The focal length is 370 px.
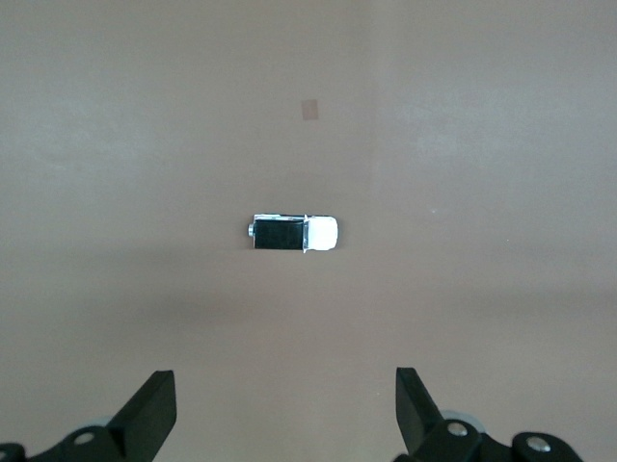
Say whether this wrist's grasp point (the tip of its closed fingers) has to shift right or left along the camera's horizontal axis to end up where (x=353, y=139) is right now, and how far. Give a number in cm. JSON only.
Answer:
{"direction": "right", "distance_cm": 7.4}

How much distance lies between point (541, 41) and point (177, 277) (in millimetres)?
656

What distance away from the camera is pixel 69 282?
0.594 meters

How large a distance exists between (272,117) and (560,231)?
486mm

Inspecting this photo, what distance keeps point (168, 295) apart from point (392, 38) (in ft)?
1.711

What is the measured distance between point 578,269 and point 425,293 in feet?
0.823

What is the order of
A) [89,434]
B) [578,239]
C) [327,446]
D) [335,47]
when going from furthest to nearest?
[327,446]
[578,239]
[335,47]
[89,434]

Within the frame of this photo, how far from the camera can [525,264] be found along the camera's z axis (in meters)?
0.597

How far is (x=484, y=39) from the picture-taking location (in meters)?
0.542

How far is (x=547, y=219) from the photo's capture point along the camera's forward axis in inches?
23.04

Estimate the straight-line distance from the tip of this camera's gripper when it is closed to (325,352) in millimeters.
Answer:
475

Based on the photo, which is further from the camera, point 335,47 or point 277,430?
point 277,430

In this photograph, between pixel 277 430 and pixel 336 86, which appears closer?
pixel 336 86

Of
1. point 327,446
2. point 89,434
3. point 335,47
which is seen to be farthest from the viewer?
point 327,446

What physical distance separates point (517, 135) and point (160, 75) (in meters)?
0.542

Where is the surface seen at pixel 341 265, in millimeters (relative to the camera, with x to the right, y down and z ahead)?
(48, 48, 596)

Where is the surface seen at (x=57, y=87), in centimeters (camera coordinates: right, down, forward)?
(-37.6, -22.0, 54.8)

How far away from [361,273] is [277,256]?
13.6 centimetres

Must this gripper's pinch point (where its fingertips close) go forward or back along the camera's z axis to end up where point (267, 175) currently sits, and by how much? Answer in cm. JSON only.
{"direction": "forward", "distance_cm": 40.8}

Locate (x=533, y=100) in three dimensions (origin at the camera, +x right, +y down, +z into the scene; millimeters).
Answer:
(334, -203, 556)

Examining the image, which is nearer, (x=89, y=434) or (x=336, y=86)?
(x=89, y=434)

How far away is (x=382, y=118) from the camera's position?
22.01 inches

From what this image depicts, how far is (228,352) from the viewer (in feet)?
2.024

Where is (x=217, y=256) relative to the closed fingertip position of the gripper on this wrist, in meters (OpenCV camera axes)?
(-0.139, -0.028, 0.427)

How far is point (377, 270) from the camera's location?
597mm

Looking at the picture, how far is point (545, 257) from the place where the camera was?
1.952 ft

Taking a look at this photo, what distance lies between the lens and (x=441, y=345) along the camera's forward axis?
0.617m
